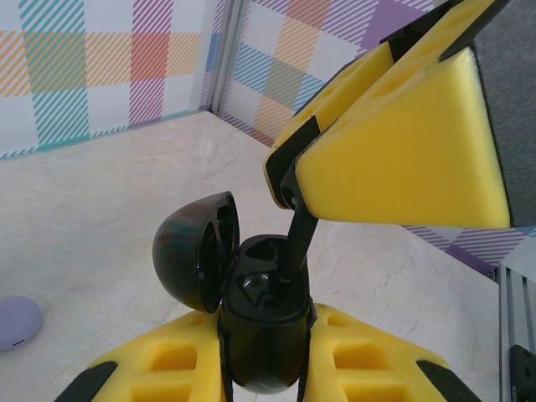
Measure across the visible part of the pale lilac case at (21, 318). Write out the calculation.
Real size ~ 4.4 cm
Edges: (21, 296), (21, 343)
Size in pixels = 343 - 296 = 47 px
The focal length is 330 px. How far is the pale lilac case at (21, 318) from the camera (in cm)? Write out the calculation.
Depth = focal length * real size / size in pixels = 330 * 4.4 / 47 = 30.9 cm
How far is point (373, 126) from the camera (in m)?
0.064
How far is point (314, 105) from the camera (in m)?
0.108
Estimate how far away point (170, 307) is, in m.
0.367
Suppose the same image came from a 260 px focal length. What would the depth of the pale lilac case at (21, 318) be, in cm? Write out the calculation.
Depth = focal length * real size / size in pixels = 260 * 4.4 / 47 = 24.3 cm
